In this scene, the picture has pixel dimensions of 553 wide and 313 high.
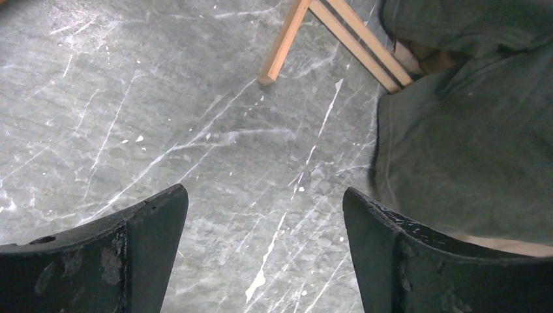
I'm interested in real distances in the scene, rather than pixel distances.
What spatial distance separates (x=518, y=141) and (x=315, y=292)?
30.4cm

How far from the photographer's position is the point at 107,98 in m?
0.25

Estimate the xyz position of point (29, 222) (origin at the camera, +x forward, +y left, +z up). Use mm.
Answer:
(218, 194, -51)

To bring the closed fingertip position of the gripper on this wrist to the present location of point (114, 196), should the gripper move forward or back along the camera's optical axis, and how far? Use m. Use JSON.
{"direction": "forward", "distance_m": 0.102}

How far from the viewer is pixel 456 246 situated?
7.4cm

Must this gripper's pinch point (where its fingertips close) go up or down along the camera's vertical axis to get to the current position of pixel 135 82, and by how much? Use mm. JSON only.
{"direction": "up", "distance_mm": 88}

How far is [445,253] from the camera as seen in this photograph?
6.5 centimetres

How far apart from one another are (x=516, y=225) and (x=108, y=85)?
1.380 ft

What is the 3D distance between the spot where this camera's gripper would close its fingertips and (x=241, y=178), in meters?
0.18

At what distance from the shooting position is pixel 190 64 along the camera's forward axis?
28.8 centimetres

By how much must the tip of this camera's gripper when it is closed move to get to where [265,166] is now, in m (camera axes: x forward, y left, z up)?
(0.192, 0.007, 0.007)

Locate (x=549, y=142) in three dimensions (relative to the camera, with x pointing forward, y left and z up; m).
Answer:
(0.274, -0.269, 0.016)

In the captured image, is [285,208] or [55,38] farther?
[285,208]

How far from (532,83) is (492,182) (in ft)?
0.36

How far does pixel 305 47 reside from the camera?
14.73 inches

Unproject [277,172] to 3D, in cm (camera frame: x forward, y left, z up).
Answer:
(35.2, -0.2, -1.8)

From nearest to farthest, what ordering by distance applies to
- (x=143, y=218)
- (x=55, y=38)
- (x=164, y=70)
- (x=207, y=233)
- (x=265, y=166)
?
(x=143, y=218) → (x=55, y=38) → (x=164, y=70) → (x=207, y=233) → (x=265, y=166)

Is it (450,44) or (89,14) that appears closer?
(89,14)

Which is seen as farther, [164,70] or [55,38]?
[164,70]

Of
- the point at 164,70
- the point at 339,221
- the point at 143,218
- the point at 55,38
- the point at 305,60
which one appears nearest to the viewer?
the point at 143,218

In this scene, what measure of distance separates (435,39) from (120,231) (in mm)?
457

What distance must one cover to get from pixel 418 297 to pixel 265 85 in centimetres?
29.5

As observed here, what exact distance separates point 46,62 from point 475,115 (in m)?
0.44

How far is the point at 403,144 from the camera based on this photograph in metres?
0.42

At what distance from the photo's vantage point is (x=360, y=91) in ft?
1.44

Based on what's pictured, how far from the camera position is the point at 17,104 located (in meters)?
0.21

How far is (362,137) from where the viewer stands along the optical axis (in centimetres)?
44.4
